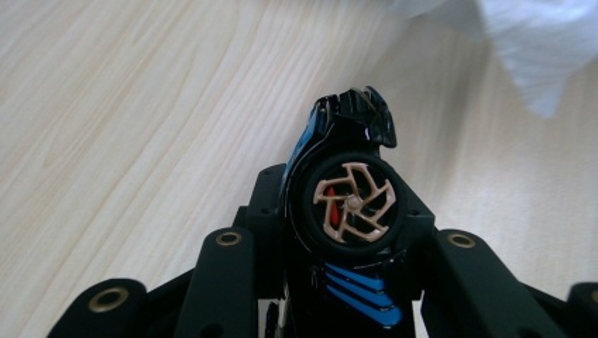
| the tan spoked wheel near (350, 204) z-depth (millimetres) | 75 |
| true distance the tan spoked wheel near (350, 204) to the spot at (239, 103) (millimetres) | 130 |
| the spot at (281, 203) z distance from camera (millimetres) | 81 |
| depth to the spot at (593, 210) (millimetres) | 141 |
| more remote of the spot at (98, 54) and the spot at (263, 152) | spot at (98, 54) |
| the spot at (239, 103) depth from viewpoint (millimetres) | 185 |
| true distance the spot at (593, 210) to the spot at (474, 266) (millimetres) | 128 |
| which nearer the spot at (50, 249) or the spot at (474, 266) | spot at (474, 266) |
